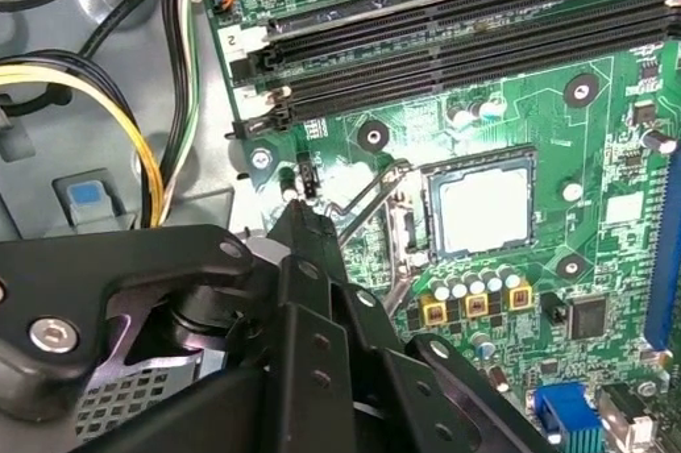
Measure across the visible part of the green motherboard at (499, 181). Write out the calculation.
Real size ≈ 16.4 cm
Edge pixels: (253, 181), (671, 181)
Apparent size = 671 - 253 = 418 px
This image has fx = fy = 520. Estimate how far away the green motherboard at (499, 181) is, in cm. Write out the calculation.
Distance from the camera = focal length × real size / apparent size = 520 × 16.4 / 418 = 20.4 cm
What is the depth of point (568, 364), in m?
0.25
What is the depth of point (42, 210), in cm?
22.7
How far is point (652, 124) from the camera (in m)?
0.19
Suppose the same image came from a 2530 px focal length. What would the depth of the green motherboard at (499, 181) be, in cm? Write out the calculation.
Distance from the camera = focal length × real size / apparent size = 2530 × 16.4 / 418 = 99.3 cm
